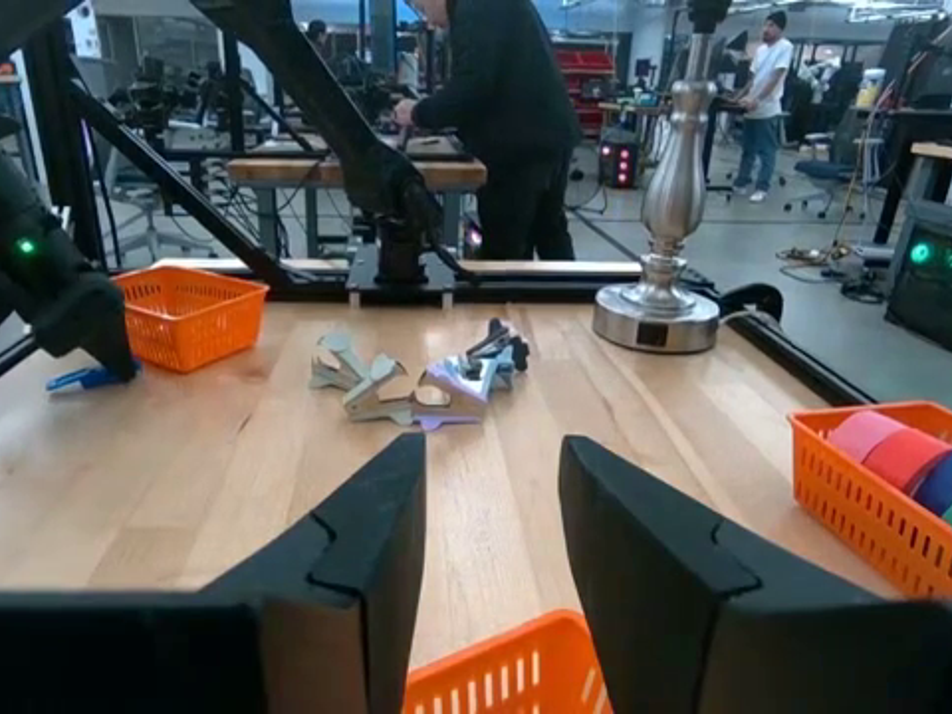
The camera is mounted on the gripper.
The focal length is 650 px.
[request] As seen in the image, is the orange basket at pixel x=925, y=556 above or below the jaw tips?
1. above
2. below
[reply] 2.
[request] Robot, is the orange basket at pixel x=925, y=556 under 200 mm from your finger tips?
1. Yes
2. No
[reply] 2.
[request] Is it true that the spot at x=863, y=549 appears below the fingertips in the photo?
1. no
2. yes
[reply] 2.
